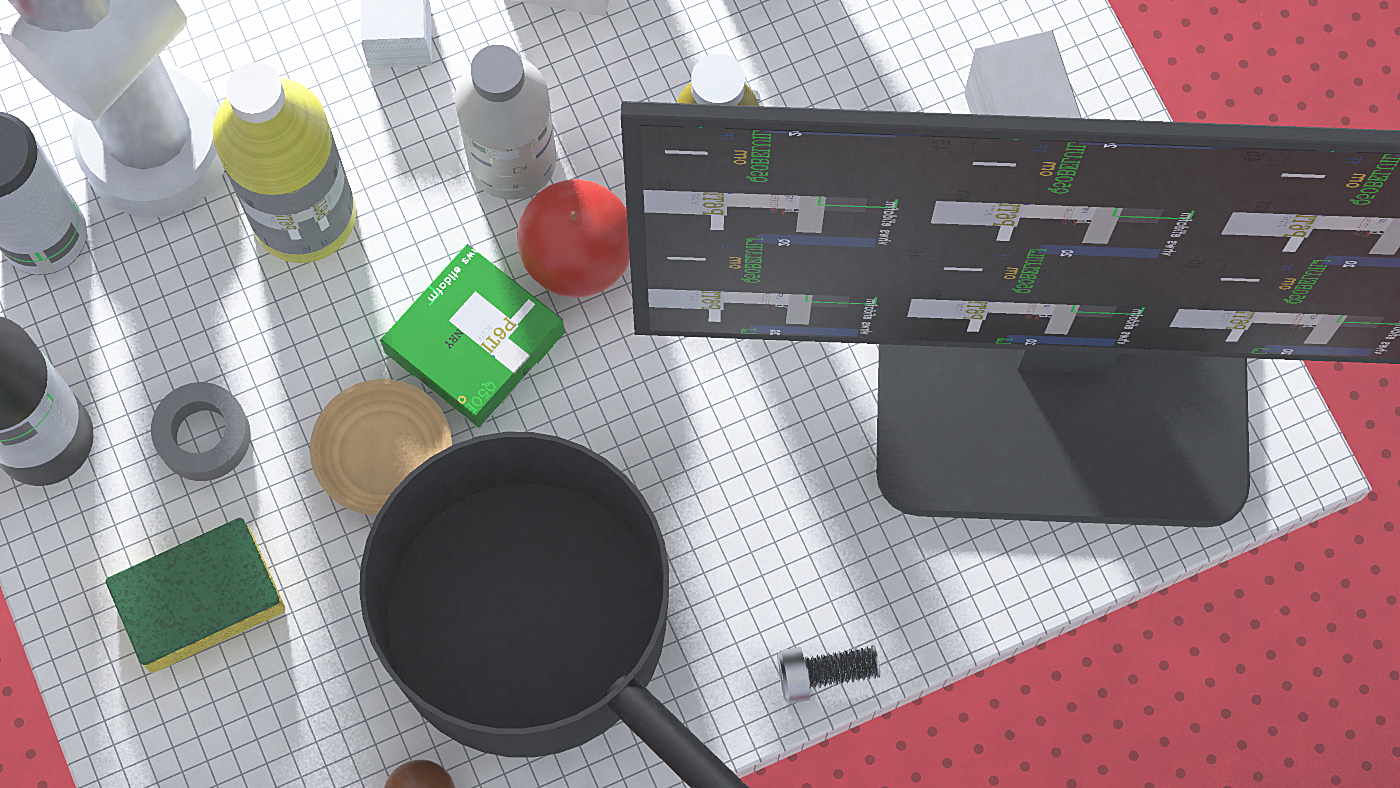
### what is distance of the cube near (396, 33) to the camera
Report lengths in meters. Answer in a sentence.
Looking through the camera, the cube near (396, 33) is about 1.57 m away.

### From the camera, how far is the pot near (526, 601)? Report lengths in meters. Answer in a sentence.
The camera is separated from the pot near (526, 601) by 1.50 m.

### What is the distance between the camera and point (171, 405)? Report lengths in meters. Answer in a sentence.
The depth of point (171, 405) is 1.52 m.

### what depth is the sponge near (195, 595) at
Report lengths in meters. Answer in a sentence.
The sponge near (195, 595) lies at roughly 1.47 m from the camera.

### Checking: how far is the bowl near (374, 441) from my camera right now? Report lengths in meters. Answer in a sentence.
Seen from the camera, the bowl near (374, 441) lies at a depth of 1.53 m.

